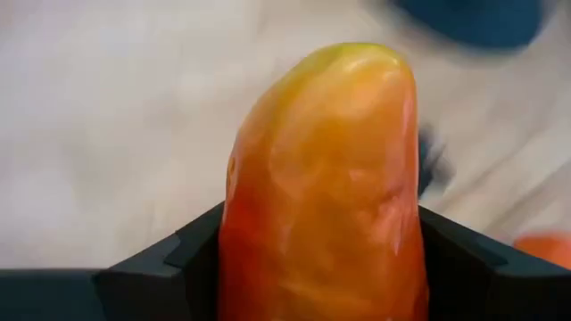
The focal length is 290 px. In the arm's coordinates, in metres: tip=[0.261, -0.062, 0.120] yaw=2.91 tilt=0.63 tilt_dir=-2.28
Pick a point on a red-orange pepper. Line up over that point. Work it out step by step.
Red-orange pepper: at (326, 186)
Going straight down, the gripper lands at: (314, 213)
Error right in the picture ≈ -0.015 m (measured parallel to the ground, though from here the point appears right of the landing spot)
Error up in the picture ≈ 0.005 m
Picture right, in the arm's axes = (cos(yaw), sin(yaw)) = (cos(2.91), sin(2.91)) = (-0.973, 0.230)
Picture up, in the arm's axes = (-sin(yaw), cos(yaw)) = (-0.230, -0.973)
Move = error right × picture right + error up × picture up = -0.015 × (-0.973, 0.230) + 0.005 × (-0.230, -0.973) = (0.013, -0.008) m
Goal = tip + move = (0.261, -0.062) + (0.013, -0.008) = (0.274, -0.070) m
Distance to move = √(0.013² + (-0.008)²) = 0.015 m
Lined up before moving (within 0.02 m)? 0.015 < 0.02, so yes
